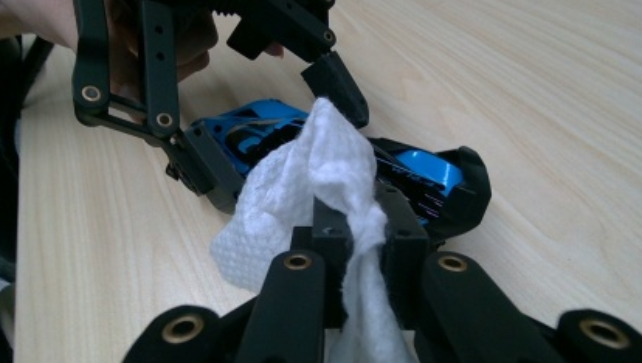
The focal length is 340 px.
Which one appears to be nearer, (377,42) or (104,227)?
(104,227)

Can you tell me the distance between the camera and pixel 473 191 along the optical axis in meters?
0.124

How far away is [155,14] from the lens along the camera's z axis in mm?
125

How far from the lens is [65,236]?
18.2 centimetres

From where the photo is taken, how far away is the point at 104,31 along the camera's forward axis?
0.116 metres

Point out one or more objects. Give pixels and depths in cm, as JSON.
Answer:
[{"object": "car", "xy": [430, 172], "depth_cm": 14.1}, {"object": "white wipe", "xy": [303, 190], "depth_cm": 9.0}]

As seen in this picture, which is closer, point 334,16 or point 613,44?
point 613,44

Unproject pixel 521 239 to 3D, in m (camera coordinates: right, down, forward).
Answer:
(0.090, 0.026, 0.151)

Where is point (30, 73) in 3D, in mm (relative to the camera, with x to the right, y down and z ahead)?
(-232, -86, 267)

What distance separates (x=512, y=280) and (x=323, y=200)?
10.3cm

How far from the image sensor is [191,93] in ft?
0.804

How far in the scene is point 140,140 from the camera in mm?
222

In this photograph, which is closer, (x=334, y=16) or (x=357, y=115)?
(x=357, y=115)

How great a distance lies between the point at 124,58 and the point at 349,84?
10.0cm

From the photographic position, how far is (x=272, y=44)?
0.169 metres

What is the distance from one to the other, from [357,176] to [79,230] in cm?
17.3

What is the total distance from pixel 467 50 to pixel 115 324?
0.264 meters

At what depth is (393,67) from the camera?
0.234 m
